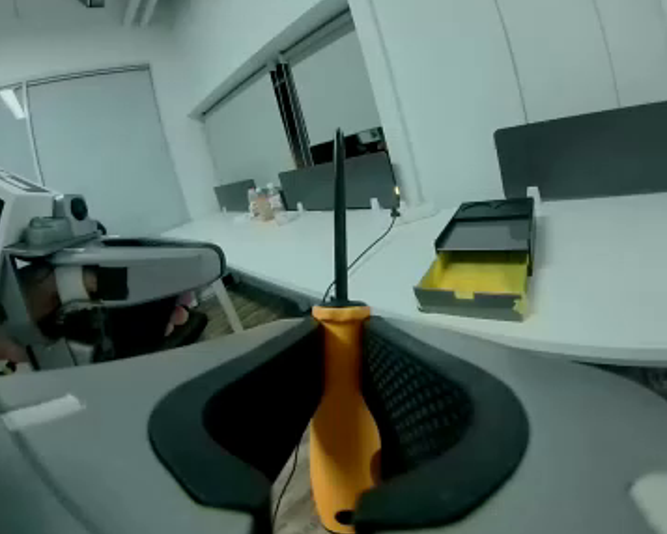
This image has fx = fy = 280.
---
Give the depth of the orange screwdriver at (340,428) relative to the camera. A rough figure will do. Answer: 5 in
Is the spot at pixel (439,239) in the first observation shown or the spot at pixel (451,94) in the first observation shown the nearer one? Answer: the spot at pixel (439,239) in the first observation shown
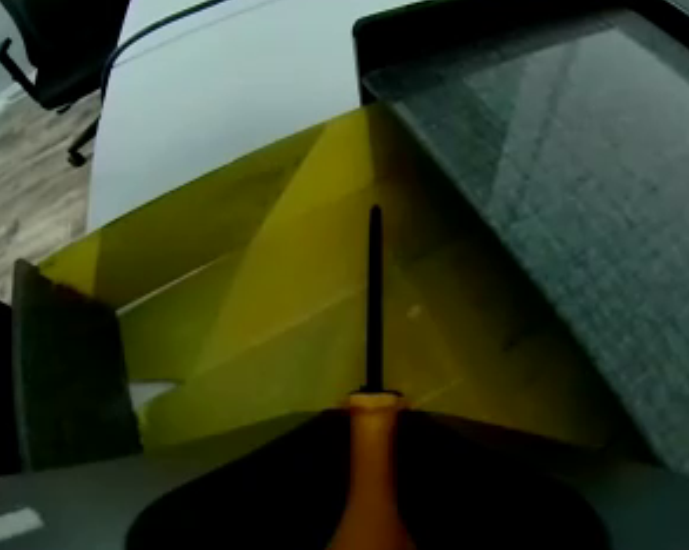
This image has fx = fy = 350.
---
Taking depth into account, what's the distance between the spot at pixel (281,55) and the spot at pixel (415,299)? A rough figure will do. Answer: 8 in
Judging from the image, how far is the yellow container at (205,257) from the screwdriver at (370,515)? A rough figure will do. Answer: 5 in
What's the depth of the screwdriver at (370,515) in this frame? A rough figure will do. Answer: 4 in
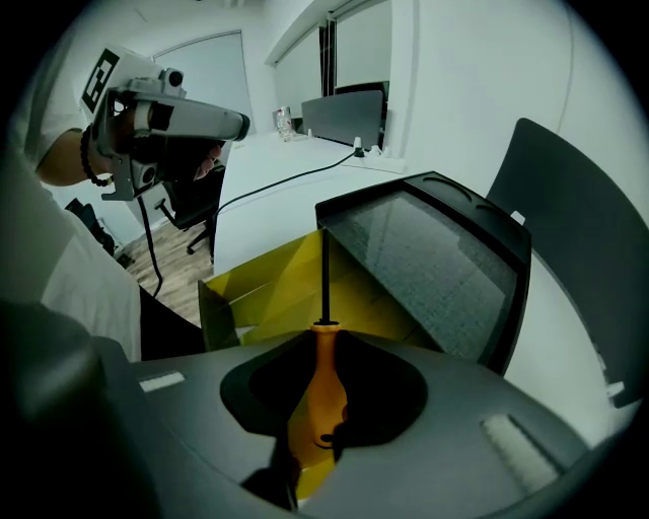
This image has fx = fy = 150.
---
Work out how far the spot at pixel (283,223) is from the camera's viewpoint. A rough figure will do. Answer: 10 in
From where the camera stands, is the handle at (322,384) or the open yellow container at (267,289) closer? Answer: the handle
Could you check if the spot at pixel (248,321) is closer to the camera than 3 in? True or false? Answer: false
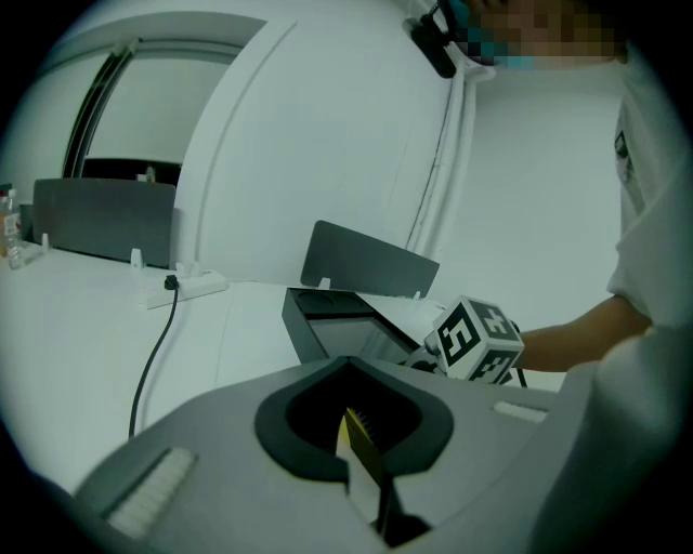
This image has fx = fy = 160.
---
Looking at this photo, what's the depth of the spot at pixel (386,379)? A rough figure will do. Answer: 3 in
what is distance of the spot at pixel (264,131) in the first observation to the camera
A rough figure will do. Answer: 74 in
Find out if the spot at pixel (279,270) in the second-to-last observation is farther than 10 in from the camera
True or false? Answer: false
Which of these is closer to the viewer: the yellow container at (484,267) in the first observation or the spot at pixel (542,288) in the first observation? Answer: the spot at pixel (542,288) in the first observation
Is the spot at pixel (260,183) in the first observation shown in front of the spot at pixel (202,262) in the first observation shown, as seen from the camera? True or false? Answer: false
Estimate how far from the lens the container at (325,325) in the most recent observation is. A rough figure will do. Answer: 12 in
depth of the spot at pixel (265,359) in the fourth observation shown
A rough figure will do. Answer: 10 in
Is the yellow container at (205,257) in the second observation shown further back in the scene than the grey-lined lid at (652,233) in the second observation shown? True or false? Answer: true
